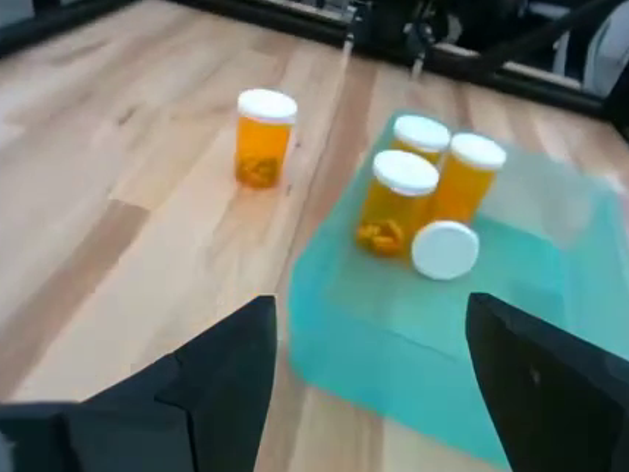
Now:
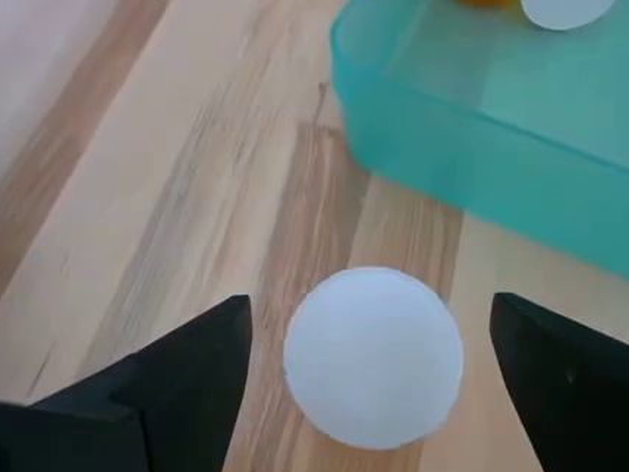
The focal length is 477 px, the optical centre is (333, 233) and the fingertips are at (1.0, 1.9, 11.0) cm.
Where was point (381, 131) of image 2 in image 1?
[323, 346]
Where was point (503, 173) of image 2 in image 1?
[416, 381]
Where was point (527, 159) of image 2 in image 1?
[433, 368]
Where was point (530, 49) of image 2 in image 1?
[420, 290]
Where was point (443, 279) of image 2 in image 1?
out of view
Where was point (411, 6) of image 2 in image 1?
[336, 256]
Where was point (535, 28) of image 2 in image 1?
[423, 277]
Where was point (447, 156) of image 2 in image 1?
[374, 367]
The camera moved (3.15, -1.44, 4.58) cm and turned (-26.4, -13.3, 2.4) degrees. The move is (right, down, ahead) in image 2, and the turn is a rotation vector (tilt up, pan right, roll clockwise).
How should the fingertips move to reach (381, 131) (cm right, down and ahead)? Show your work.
Same point in image 1: (323, 346)
Lens distortion: small
Corrected for the turn = (323, 346) rotated by (26.4, 13.3, -2.4) degrees = (437, 119)
Shift in x = 437 − 381 = 56 px
Pixels from centre = 437 − 333 = 104 px
Depth = (focal length × move right − pixels from centre × move ahead) ÷ shift = (477 × 3.15 − 104 × 4.58) ÷ 56 = (1502.55 − 476.32) ÷ 56 = 1026.23 ÷ 56 = 18.3 cm
Right of the camera = (x − centre x) × depth ÷ focal length = (381 − 333) × 18.3 ÷ 477 = 1.8 cm
Down from the camera = (y − centre y) × depth ÷ focal length = (131 − 233) × 18.3 ÷ 477 = -3.9 cm
From the fingertips = (right, down, depth) − fingertips = (1.8, -3.9, 18.3) − (1.0, 1.9, 11.0) = (0.8, -5.8, 7.3) cm
Between the fingers? no
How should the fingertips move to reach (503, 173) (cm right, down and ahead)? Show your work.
Same point in image 1: (416, 381)
Lens distortion: small
Corrected for the turn = (416, 381) rotated by (26.4, 13.3, -2.4) degrees = (536, 151)
Shift in x = 536 − 503 = 33 px
Pixels from centre = 536 − 333 = 203 px
Depth = (focal length × move right − pixels from centre × move ahead) ÷ shift = (477 × 3.15 − 203 × 4.58) ÷ 33 = (1502.55 − 929.74) ÷ 33 = 572.81 ÷ 33 = 17.4 cm
Right of the camera = (x − centre x) × depth ÷ focal length = (503 − 333) × 17.4 ÷ 477 = 6.2 cm
Down from the camera = (y − centre y) × depth ÷ focal length = (173 − 233) × 17.4 ÷ 477 = -2.2 cm
From the fingertips = (right, down, depth) − fingertips = (6.2, -2.2, 17.4) − (1.0, 1.9, 11.0) = (5.2, -4.1, 6.4) cm
Between the fingers? no
